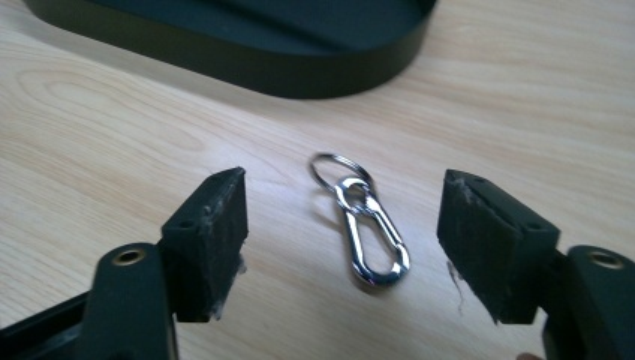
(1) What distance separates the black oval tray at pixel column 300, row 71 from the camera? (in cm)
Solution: 16 centimetres
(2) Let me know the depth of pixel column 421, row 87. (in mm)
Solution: 186 millimetres
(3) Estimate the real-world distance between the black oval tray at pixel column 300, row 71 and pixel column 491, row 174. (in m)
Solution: 0.11 metres
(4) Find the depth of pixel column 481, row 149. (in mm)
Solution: 163 millimetres
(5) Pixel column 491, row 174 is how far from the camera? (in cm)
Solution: 16 centimetres
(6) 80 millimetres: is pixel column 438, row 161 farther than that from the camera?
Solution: yep
